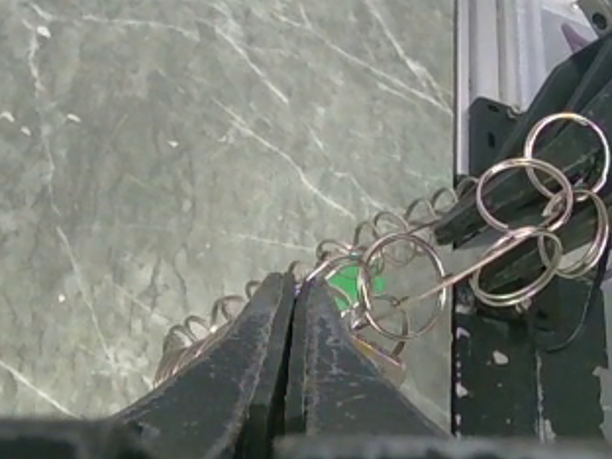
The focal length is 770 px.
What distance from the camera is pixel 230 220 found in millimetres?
511

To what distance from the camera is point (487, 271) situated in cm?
21.5

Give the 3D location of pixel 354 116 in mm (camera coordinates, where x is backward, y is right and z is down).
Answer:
(-592, 37, -87)

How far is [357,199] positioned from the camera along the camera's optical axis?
554 mm

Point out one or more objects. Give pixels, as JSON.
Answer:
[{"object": "green key", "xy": [344, 283]}, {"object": "keyring", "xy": [512, 299]}]

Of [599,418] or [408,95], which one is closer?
[599,418]

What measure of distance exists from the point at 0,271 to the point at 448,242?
0.31 m

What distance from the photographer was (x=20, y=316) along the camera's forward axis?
43.6cm

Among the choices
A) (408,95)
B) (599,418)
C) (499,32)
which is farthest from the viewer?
(499,32)

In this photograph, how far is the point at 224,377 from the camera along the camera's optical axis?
9.6 cm

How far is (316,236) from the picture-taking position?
52.7cm

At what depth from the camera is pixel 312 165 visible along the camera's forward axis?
1.823 feet

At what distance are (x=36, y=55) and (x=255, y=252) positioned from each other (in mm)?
202

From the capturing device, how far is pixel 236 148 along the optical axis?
1.775 feet

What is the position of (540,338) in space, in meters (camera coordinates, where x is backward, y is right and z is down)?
(-0.539, 0.165, 0.077)

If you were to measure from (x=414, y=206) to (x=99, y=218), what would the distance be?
0.739 feet

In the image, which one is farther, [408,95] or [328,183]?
[408,95]
